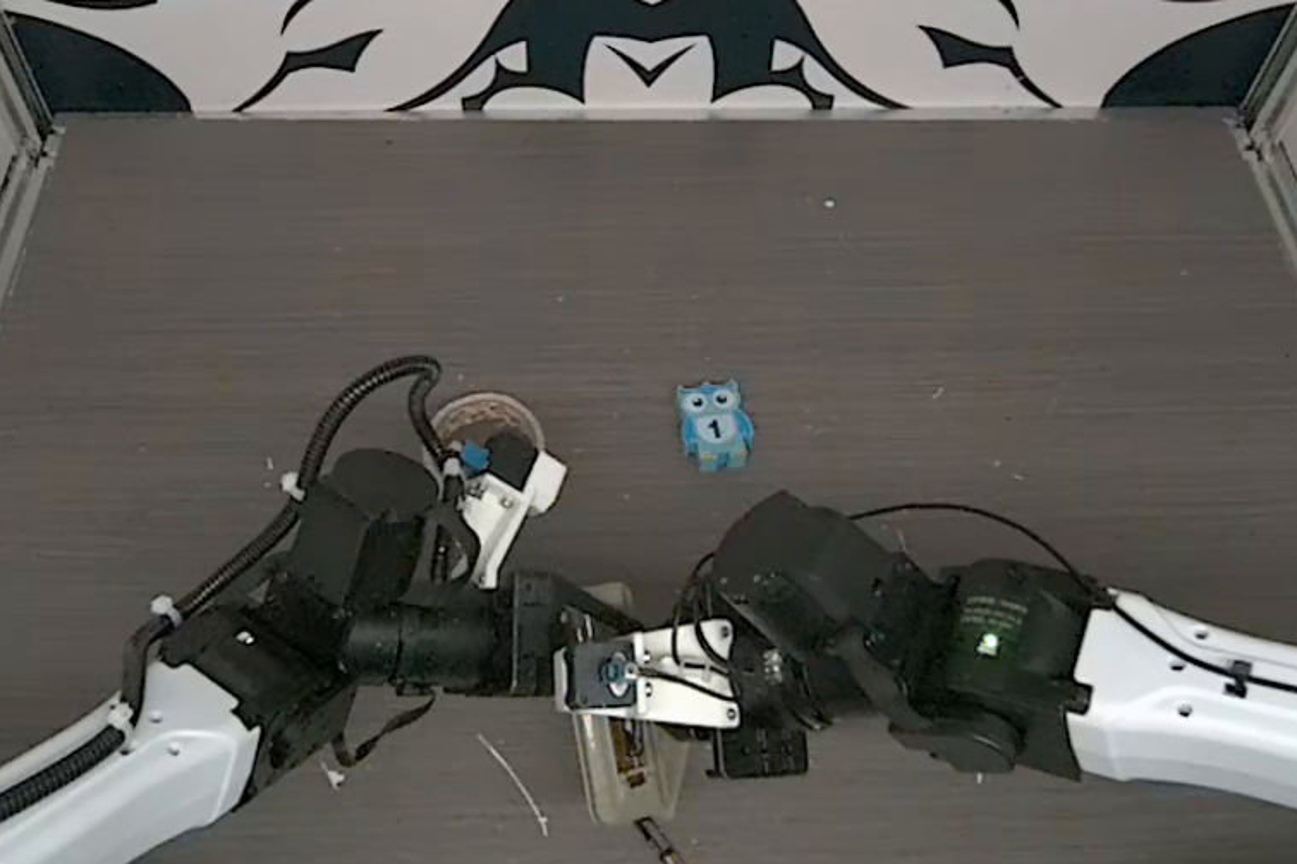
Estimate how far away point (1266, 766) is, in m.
0.492
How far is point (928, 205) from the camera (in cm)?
119.8
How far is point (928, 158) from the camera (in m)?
1.234
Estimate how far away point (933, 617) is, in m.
0.596
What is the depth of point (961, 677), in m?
0.543
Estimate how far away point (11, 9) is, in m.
1.178
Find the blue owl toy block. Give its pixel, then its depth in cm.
(713, 419), 100.4 cm
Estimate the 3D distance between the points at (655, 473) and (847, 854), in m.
0.297
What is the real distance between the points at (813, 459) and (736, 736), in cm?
37.5
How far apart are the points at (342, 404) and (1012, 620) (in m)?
0.324
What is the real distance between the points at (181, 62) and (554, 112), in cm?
35.4
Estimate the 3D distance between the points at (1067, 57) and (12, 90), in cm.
98.6
